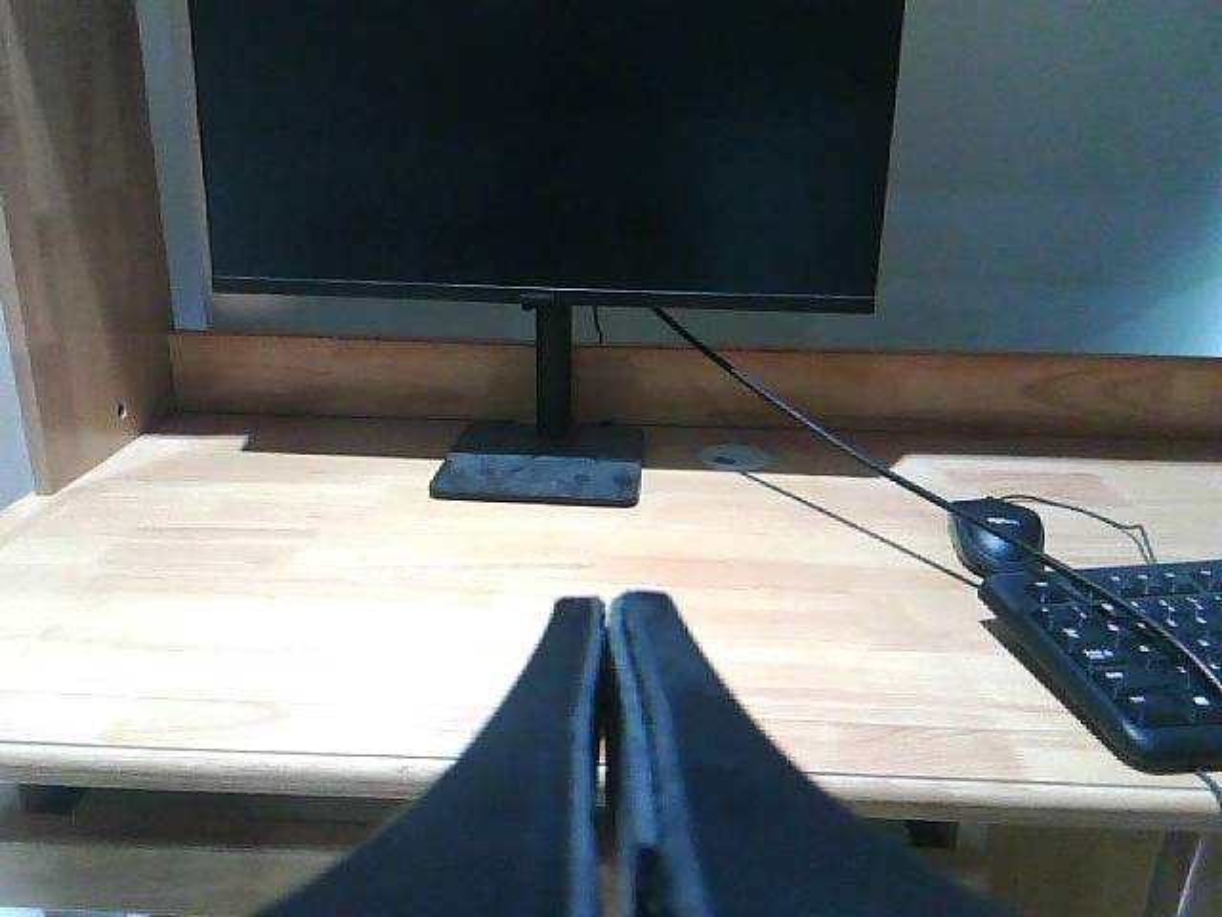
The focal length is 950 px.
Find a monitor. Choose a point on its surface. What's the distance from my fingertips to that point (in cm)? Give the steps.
Where the fingertips would meet: at (612, 664), depth ≈ 12.0 cm
Monitor: at (543, 153), depth ≈ 73.5 cm
Ahead = object depth − fingertip depth = 73.5 − 12.0 = 61.5 cm
Right of the fingertips ≈ -5.3 cm
Down from the fingertips ≈ -24.2 cm
Total distance = √(ahead² + right² + down²) = √(61.5² + (-5.3)² + (-24.2)²) = 66.3 cm
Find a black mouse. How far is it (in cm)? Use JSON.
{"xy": [1001, 520], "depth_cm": 67.2}
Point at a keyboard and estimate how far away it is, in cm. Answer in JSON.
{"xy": [1129, 660], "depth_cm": 51.7}
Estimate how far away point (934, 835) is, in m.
0.491
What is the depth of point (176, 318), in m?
0.953
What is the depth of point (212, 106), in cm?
73.5
